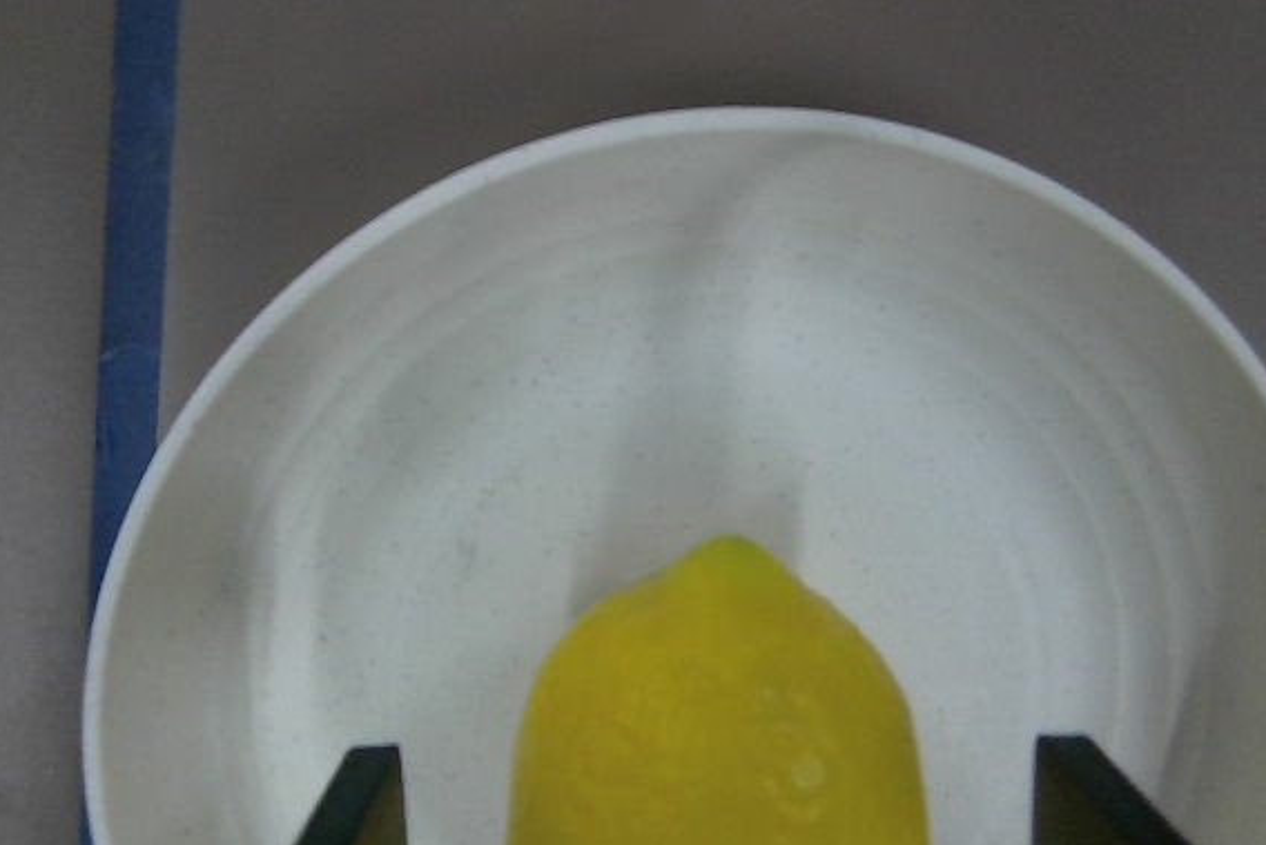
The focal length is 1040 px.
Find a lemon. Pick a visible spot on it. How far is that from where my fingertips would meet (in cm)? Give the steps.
Where the fingertips would meet: pixel (711, 763), depth ≈ 16.0 cm
Lemon: pixel (716, 774), depth ≈ 12.5 cm
Forward = object depth - fingertip depth = 12.5 - 16.0 = -3.5 cm
Right of the fingertips ≈ -0.2 cm
Down from the fingertips ≈ -1.1 cm
Distance = sqrt(forward^2 + right^2 + down^2) = sqrt((-3.5)^2 + (-0.2)^2 + (-1.1)^2) = 3.7 cm
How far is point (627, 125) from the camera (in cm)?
14.3
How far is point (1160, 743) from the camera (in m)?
0.184
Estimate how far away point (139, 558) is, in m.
0.148
